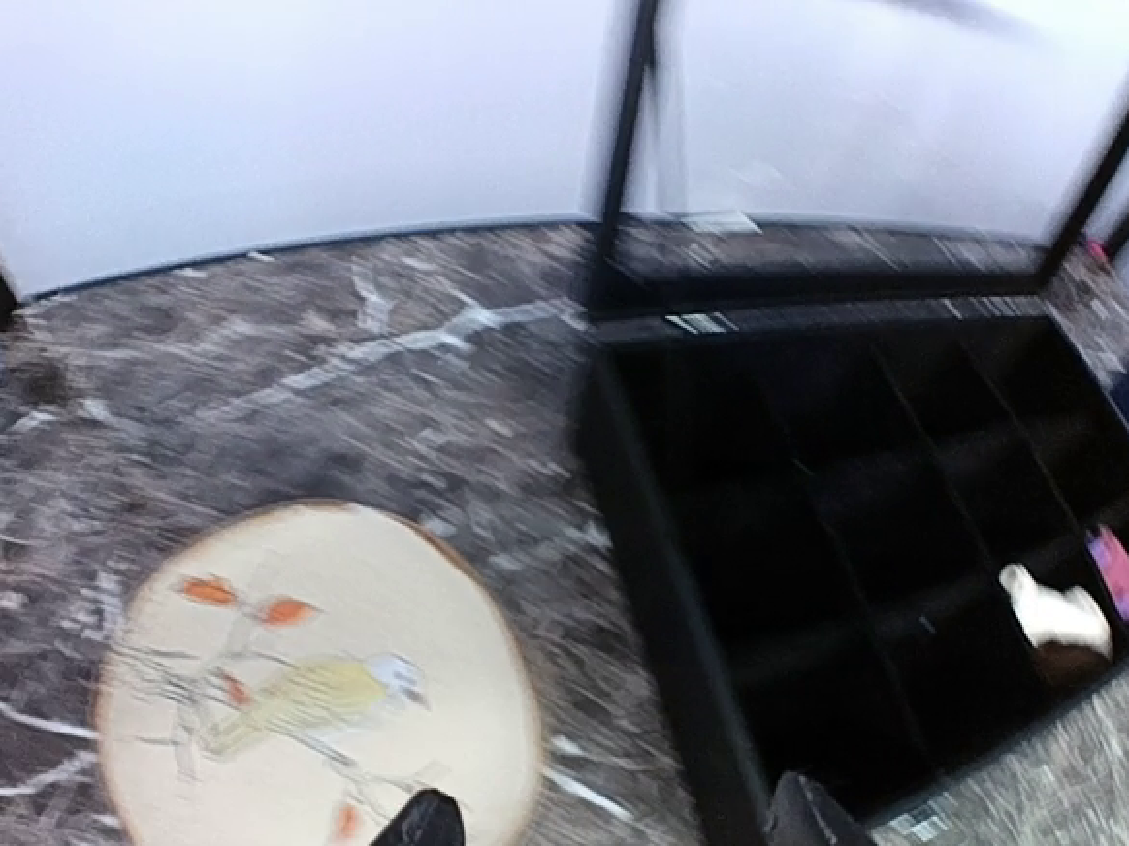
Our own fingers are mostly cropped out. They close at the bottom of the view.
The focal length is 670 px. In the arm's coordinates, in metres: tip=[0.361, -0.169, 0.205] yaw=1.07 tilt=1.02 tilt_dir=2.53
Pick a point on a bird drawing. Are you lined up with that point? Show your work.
Bird drawing: pixel (328, 695)
Where the gripper would land if it went straight down: (535, 843)
Error right in the image ~ -0.093 m
Error up in the image ~ 0.057 m
Image right, in the arm's axes = (cos(yaw), sin(yaw)) = (cos(1.07), sin(1.07)) = (0.480, 0.877)
Image up, in the arm's axes = (-sin(yaw), cos(yaw)) = (-0.877, 0.480)
Move = error right * image right + error up * image up = -0.093 * (0.480, 0.877) + 0.057 * (-0.877, 0.480) = (-0.095, -0.054) m
Goal = tip + move = (0.361, -0.169) + (-0.095, -0.054) = (0.266, -0.223) m
Length of the move = sqrt((-0.095)**2 + (-0.054)**2) = 0.109 m
Lined up (within 0.02 m)? 0.109 >= 0.02, so no
